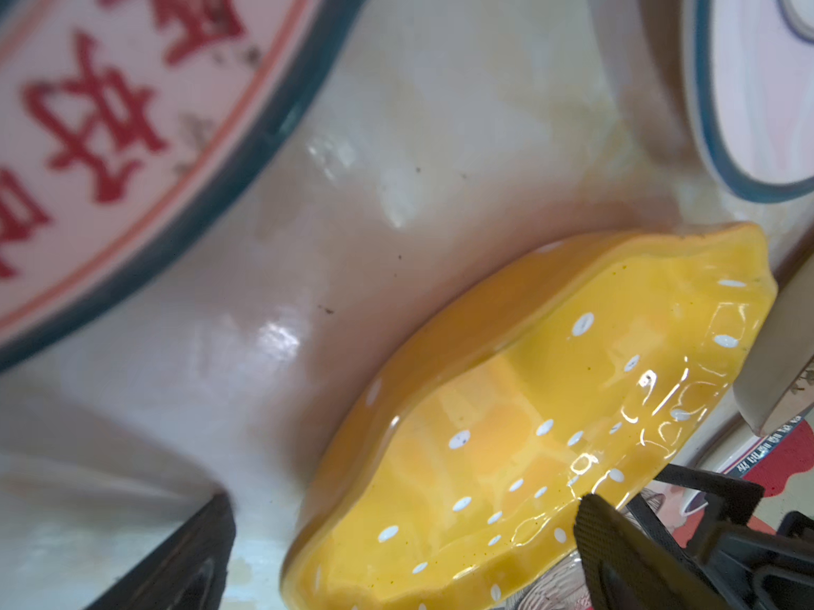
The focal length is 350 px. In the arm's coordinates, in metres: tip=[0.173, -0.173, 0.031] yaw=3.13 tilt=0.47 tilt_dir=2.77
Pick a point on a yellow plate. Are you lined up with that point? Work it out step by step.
Yellow plate: at (542, 398)
Going straight down, the gripper lands at: (385, 472)
Gap right in the image ≈ 0.058 m
Gap up in the image ≈ 0.003 m
Image right, in the arm's axes = (cos(yaw), sin(yaw)) = (cos(3.13), sin(3.13)) = (-1.000, 0.012)
Image up, in the arm's axes = (-sin(yaw), cos(yaw)) = (-0.012, -1.000)
Move = gap right * image right + gap up * image up = 0.058 * (-1.000, 0.012) + 0.003 * (-0.012, -1.000) = (-0.058, -0.002) m
Goal = tip + move = (0.173, -0.173) + (-0.058, -0.002) = (0.115, -0.175) m
Length of the move = sqrt((-0.058)^2 + (-0.002)^2) = 0.058 m
Lined up (within 0.02 m)? 0.058 >= 0.02, so no
